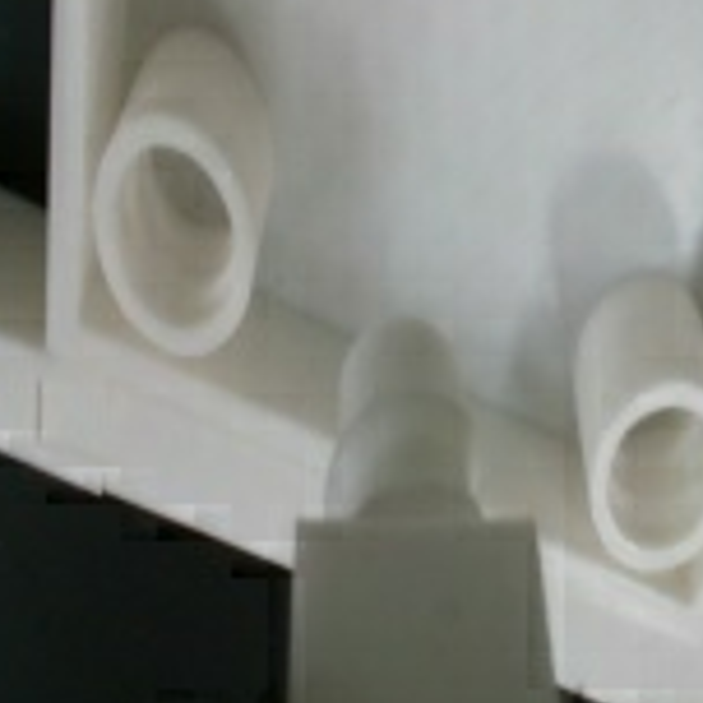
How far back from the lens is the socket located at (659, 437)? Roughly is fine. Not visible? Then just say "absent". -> The camera's distance to the socket located at (659, 437) comes out to 183 mm.
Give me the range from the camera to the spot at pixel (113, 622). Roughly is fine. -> The camera sees the spot at pixel (113, 622) at a depth of 237 mm.
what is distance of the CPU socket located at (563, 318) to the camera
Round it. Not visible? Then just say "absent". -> absent
